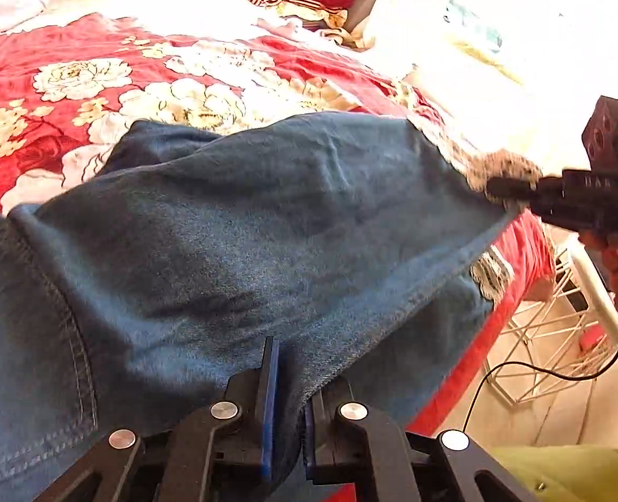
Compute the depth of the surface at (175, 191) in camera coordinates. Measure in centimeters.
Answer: 12.5 centimetres
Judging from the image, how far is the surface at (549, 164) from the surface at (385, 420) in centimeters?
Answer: 167.8 centimetres
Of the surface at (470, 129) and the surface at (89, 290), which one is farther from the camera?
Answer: the surface at (470, 129)
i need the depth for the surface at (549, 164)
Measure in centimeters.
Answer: 121.2 centimetres
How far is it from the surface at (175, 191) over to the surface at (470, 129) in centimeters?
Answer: 178.2 centimetres
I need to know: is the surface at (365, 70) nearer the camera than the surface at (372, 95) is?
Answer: nope
